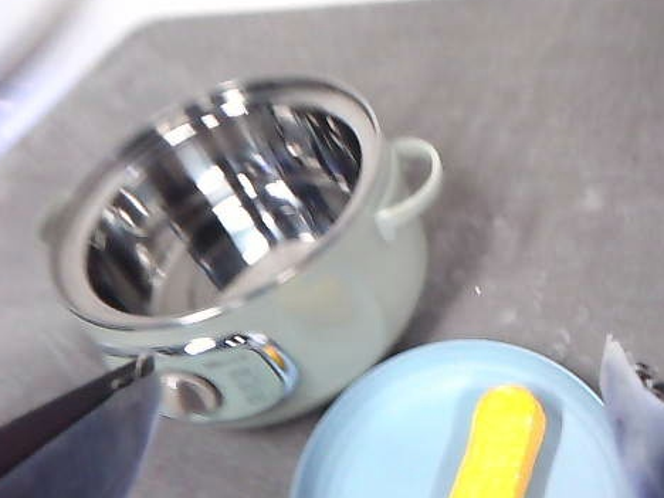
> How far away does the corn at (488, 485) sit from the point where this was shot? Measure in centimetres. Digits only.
33.5
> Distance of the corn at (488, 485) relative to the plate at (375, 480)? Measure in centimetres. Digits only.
8.5
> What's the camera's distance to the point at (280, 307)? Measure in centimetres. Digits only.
36.5
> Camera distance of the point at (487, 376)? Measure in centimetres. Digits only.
41.0
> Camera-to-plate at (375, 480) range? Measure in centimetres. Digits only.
39.6
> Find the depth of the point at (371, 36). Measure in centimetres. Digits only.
78.7
